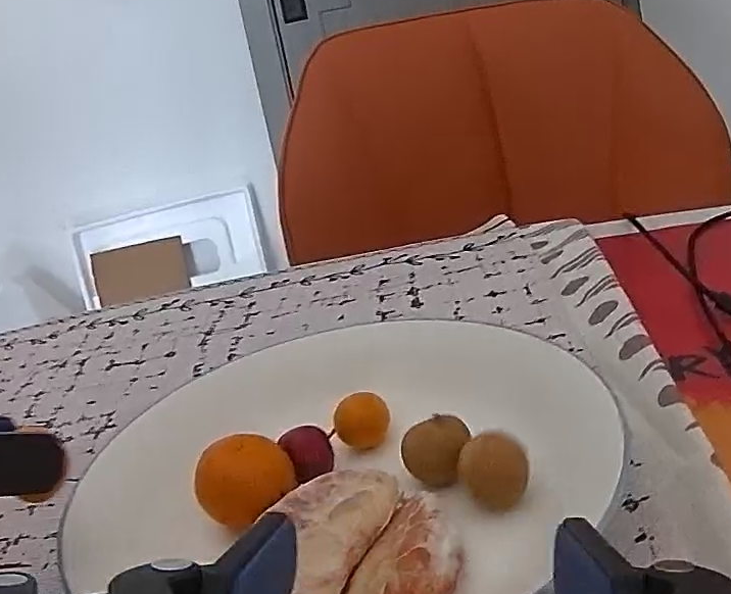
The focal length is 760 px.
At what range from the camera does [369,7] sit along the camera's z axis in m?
1.623

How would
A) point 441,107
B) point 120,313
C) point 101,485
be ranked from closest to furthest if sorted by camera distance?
point 101,485 → point 120,313 → point 441,107

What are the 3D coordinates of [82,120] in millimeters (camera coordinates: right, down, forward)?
(-684, -428, 1718)

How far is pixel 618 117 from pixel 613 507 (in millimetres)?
658

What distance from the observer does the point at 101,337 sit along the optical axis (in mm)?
526

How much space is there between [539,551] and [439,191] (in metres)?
0.600

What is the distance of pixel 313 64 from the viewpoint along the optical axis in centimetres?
78.3

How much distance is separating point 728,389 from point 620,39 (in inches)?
22.46

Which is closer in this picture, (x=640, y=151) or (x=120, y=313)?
(x=120, y=313)

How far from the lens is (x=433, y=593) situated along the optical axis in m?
0.215

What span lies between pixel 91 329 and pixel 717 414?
0.434 metres

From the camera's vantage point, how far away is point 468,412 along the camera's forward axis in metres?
0.313

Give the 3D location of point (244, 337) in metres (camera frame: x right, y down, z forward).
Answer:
(-0.074, 0.024, 0.462)

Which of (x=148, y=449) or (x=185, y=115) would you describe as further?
(x=185, y=115)

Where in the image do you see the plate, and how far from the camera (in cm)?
(563, 390), 28.2 cm

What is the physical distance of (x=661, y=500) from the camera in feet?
0.825

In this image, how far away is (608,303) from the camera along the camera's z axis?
0.383 meters

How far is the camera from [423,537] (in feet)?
0.758
